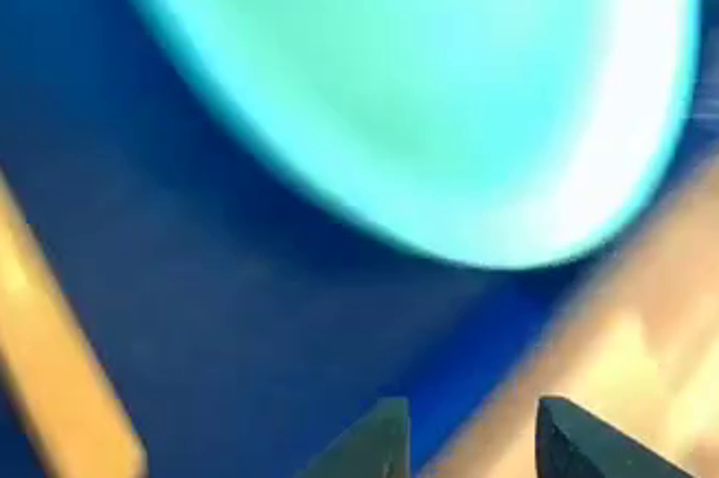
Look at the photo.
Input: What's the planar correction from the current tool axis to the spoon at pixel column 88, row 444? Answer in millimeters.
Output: Move 87mm to the left and 31mm down.
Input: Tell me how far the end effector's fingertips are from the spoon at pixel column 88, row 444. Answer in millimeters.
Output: The gap is 104mm.
